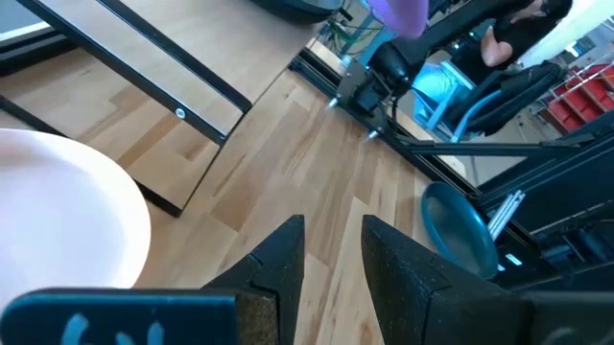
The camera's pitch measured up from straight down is 50°.
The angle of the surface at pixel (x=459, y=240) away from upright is 84°.
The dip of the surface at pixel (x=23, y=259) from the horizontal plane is 1°.
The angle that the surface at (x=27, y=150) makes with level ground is 52°.
